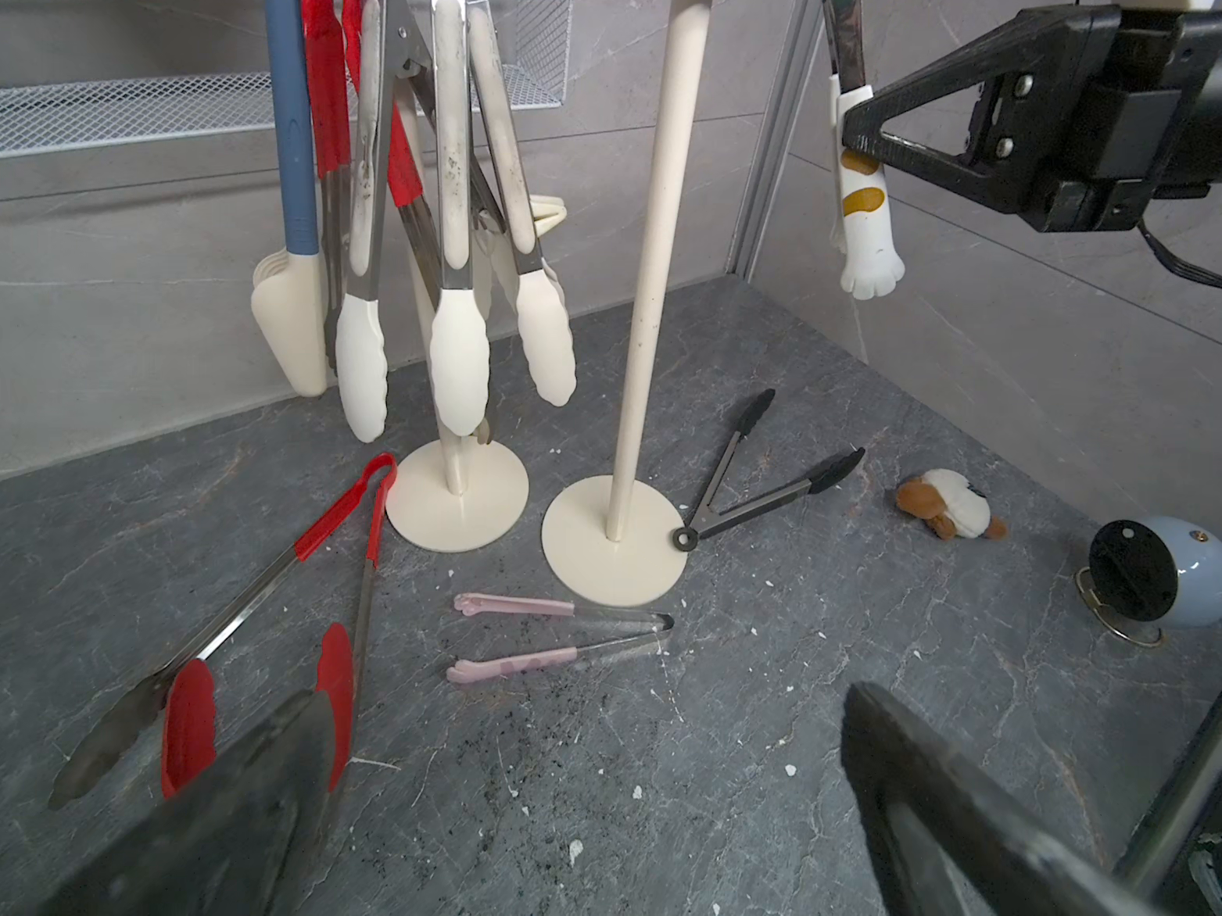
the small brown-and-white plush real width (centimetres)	5.7
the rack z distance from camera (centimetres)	36.4
